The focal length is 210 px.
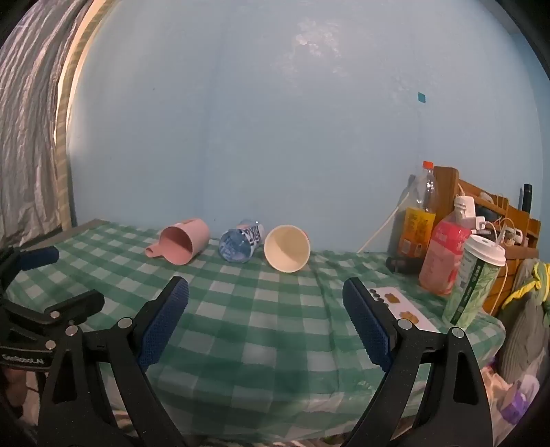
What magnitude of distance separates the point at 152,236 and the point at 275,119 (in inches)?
15.85

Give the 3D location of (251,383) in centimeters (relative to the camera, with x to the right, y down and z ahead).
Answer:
(-1.4, 14.6, 15.4)

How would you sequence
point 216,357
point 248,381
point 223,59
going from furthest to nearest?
point 223,59
point 216,357
point 248,381

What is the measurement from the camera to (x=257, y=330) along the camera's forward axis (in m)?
0.229

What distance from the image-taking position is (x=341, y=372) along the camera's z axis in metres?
0.167

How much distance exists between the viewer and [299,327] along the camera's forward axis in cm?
24.1

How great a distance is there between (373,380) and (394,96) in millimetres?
604

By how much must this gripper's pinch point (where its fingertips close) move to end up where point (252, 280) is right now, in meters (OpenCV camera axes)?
(-0.025, 0.059, 0.216)

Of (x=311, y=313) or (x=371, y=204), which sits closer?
(x=311, y=313)

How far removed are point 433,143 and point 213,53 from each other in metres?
0.647

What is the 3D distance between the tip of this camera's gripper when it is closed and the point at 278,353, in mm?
122

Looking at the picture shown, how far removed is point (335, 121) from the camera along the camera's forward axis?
0.441 meters

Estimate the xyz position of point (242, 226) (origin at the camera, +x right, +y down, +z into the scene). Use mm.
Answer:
(-46, 5, 412)

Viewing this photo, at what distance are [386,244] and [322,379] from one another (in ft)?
1.501

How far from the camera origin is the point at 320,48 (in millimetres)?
389

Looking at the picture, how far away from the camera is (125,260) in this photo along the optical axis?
1.083ft

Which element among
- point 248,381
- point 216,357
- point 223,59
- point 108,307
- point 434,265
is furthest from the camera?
point 223,59

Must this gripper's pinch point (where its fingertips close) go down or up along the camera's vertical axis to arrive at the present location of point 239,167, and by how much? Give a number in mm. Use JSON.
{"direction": "up", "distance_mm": 166}

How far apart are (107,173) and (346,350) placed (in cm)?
69.4

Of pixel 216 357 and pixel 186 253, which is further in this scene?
pixel 186 253

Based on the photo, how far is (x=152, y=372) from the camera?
14.1 cm

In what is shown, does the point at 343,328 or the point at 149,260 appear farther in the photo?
the point at 149,260

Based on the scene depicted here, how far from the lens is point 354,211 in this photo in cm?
49.6

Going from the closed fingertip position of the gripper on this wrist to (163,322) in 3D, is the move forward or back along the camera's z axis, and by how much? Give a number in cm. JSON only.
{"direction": "back", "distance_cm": 5.5}

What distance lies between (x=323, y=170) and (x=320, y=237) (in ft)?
0.543

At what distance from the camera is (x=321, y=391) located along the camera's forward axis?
146 mm

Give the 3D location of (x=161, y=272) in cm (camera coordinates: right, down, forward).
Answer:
(-17.8, 8.3, 32.3)
